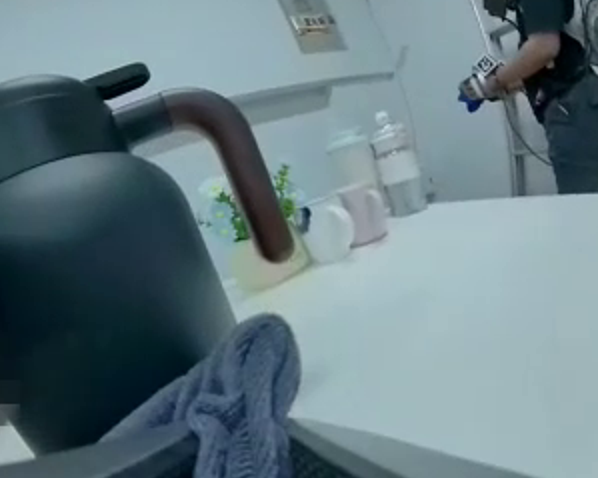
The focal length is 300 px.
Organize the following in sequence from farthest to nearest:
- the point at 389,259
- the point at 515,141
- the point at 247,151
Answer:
the point at 515,141
the point at 389,259
the point at 247,151

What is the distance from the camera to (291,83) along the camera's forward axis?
1.864 meters

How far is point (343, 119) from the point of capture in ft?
7.094

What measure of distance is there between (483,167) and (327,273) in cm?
219.9

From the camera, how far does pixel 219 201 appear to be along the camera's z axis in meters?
0.430

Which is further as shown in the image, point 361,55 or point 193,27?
point 361,55

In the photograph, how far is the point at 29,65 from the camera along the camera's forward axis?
3.580 feet

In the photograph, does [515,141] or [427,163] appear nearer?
[515,141]

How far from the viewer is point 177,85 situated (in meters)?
1.498

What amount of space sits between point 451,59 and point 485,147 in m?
0.678

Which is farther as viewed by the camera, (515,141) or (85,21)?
(515,141)

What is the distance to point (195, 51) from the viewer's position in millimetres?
1552

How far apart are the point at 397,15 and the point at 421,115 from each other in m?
0.833

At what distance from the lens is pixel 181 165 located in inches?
64.33

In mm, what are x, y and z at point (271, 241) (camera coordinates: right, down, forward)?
(-16, 1, 176)

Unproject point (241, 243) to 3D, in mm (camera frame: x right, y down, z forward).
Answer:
(-87, 5, 451)

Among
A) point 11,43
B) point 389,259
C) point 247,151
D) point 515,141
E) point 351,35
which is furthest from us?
point 351,35

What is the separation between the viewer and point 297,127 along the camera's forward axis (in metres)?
2.000

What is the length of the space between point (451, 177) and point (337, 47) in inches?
51.29

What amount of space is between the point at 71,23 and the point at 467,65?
250.5 cm

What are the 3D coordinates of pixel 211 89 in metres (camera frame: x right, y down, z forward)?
(-0.474, -0.866, 1.594)

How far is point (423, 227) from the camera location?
0.513 metres

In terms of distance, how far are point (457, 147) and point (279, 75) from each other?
140.9 cm
